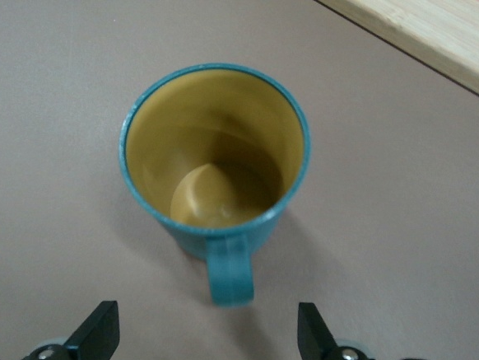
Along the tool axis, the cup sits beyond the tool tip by 77 millimeters.
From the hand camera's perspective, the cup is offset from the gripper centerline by 85 millimeters up.
